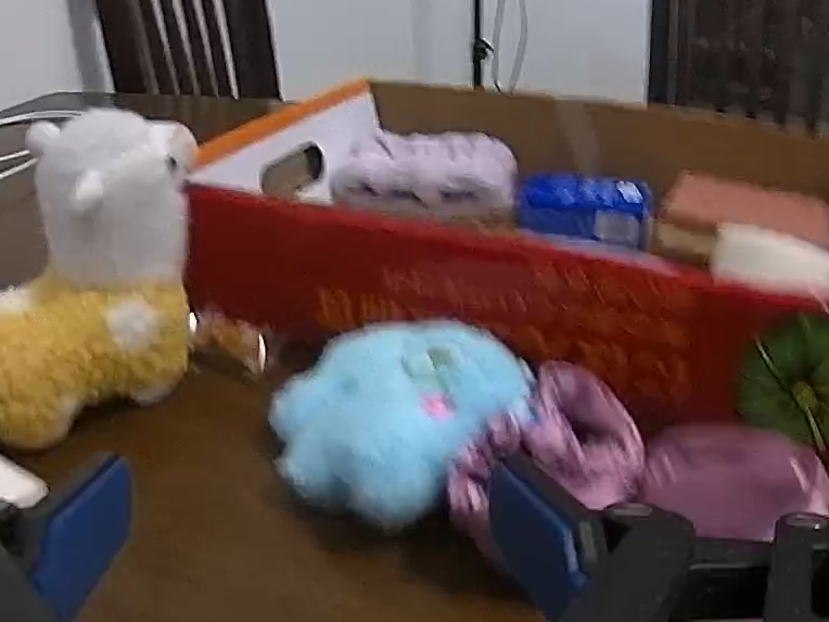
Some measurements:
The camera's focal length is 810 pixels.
Do you know how wide the blue plush is?
80 mm
Checking: how far is the blue plush from my camera right now?
248 mm
Work out how far the blue plush @ (374, 428) is from the box @ (688, 345).
116 mm
How far into the scene is the box @ (688, 345), counting from the camera?
262 mm
